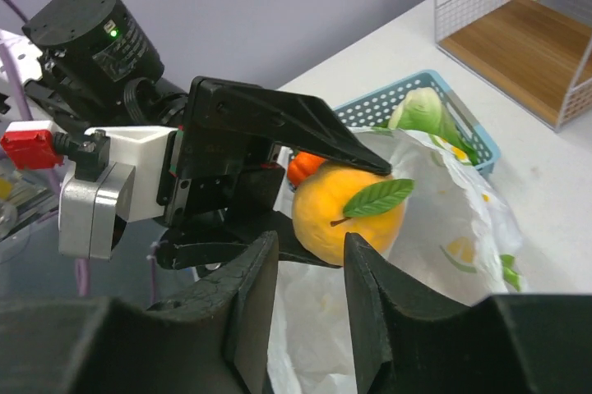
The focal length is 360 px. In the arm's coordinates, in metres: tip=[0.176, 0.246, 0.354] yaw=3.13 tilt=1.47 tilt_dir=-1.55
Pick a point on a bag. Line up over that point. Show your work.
Bag: at (459, 242)
Spot straight below the gripper: (406, 365)
Error right in the image ≈ 0.088 m
Error up in the image ≈ 0.134 m
Image right, in the arm's axes = (cos(yaw), sin(yaw)) = (cos(3.13), sin(3.13)) = (-1.000, 0.012)
Image up, in the arm's axes = (-sin(yaw), cos(yaw)) = (-0.012, -1.000)
Move = error right × image right + error up × image up = 0.088 × (-1.000, 0.012) + 0.134 × (-0.012, -1.000) = (-0.090, -0.133) m
Goal = tip + move = (0.176, 0.246) + (-0.090, -0.133) = (0.086, 0.113) m
Length of the move = √((-0.090)² + (-0.133)²) = 0.161 m
Lined up before moving (within 0.02 m)? 0.161 ≥ 0.02, so no
